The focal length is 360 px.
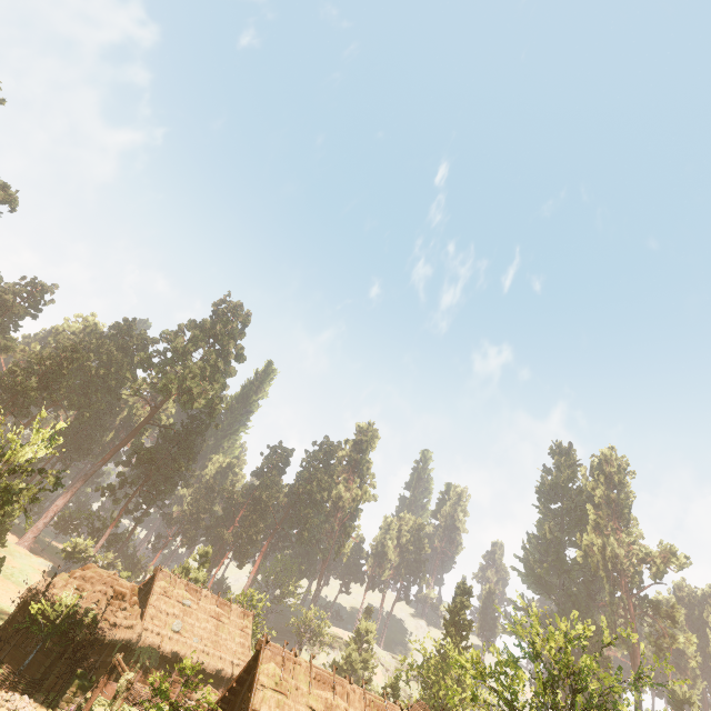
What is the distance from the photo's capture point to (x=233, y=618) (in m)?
37.7

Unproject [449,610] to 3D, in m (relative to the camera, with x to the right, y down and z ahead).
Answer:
(14.39, 39.09, 54.50)

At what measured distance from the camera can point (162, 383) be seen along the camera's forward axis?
62.2 m

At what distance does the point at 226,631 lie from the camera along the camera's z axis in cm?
3600

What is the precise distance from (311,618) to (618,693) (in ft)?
180

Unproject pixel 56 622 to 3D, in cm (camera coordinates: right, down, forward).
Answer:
(-2005, 1790, 2381)

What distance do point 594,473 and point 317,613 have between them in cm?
6565

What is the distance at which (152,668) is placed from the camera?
30.0 m

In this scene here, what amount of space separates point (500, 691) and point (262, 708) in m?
13.7

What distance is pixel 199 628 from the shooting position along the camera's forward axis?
112ft

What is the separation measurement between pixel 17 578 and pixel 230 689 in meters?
39.2

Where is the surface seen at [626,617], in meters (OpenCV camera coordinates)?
(50.60, 48.94, 66.50)

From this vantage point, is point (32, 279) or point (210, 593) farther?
point (32, 279)

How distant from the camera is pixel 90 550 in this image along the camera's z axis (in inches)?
1932

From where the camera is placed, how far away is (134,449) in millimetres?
61000

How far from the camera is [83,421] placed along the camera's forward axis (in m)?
62.0

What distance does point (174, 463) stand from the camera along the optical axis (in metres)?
65.2

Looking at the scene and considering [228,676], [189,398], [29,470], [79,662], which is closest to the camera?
[79,662]

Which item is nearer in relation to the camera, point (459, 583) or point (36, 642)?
point (36, 642)

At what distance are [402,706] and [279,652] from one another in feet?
30.5

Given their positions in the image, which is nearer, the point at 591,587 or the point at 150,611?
the point at 150,611

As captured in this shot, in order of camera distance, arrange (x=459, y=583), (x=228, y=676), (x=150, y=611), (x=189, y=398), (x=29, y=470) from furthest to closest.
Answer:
(x=189, y=398) → (x=459, y=583) → (x=228, y=676) → (x=150, y=611) → (x=29, y=470)

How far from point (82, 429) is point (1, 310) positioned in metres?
23.4
